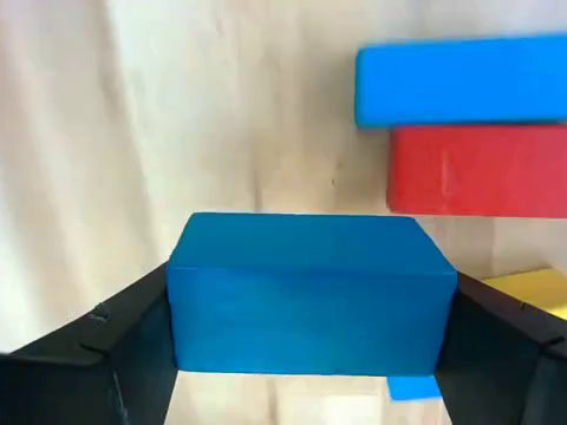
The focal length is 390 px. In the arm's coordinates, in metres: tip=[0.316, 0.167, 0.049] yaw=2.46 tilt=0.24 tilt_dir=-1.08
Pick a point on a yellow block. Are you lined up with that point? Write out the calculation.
Yellow block: at (541, 288)
Where the gripper would land: (308, 274)
Error right in the picture ≈ 0.081 m
Error up in the picture ≈ -0.019 m
Picture right, in the arm's axes = (cos(yaw), sin(yaw)) = (cos(2.46), sin(2.46)) = (-0.777, 0.630)
Picture up, in the arm's axes = (-sin(yaw), cos(yaw)) = (-0.630, -0.777)
Move = error right * picture right + error up * picture up = 0.081 * (-0.777, 0.630) + (-0.019) * (-0.630, -0.777) = (-0.051, 0.066) m
New position = tip + move = (0.316, 0.167) + (-0.051, 0.066) = (0.265, 0.233) m
Distance to move = sqrt((-0.051)^2 + 0.066^2) = 0.083 m
Lined up (within 0.02 m)? 0.083 >= 0.02, so no
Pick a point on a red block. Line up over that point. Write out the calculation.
Red block: at (470, 170)
Where the gripper would land: (308, 274)
Error right in the picture ≈ 0.049 m
Error up in the picture ≈ 0.025 m
Picture right, in the arm's axes = (cos(yaw), sin(yaw)) = (cos(2.46), sin(2.46)) = (-0.777, 0.630)
Picture up, in the arm's axes = (-sin(yaw), cos(yaw)) = (-0.630, -0.777)
Move = error right * picture right + error up * picture up = 0.049 * (-0.777, 0.630) + 0.025 * (-0.630, -0.777) = (-0.054, 0.011) m
New position = tip + move = (0.316, 0.167) + (-0.054, 0.011) = (0.262, 0.178) m
Distance to move = sqrt((-0.054)^2 + 0.011^2) = 0.055 m
Lined up before the move (within 0.02 m)? 0.055 >= 0.02, so no
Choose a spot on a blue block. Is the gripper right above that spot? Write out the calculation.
Blue block: at (311, 294)
Where the gripper would land: (308, 274)
Error right in the picture ≈ 0.004 m
Error up in the picture ≈ 0.007 m, after correcting for the viewing angle (in raw pixels, the point is below the landing spot)
Picture right, in the arm's axes = (cos(yaw), sin(yaw)) = (cos(2.46), sin(2.46)) = (-0.777, 0.630)
Picture up, in the arm's axes = (-sin(yaw), cos(yaw)) = (-0.630, -0.777)
Move = error right * picture right + error up * picture up = 0.004 * (-0.777, 0.630) + 0.007 * (-0.630, -0.777) = (-0.008, -0.003) m
New position = tip + move = (0.316, 0.167) + (-0.008, -0.003) = (0.308, 0.164) m
Distance to move = sqrt((-0.008)^2 + (-0.003)^2) = 0.009 m
Lined up (within 0.02 m)? 0.009 < 0.02, so yes
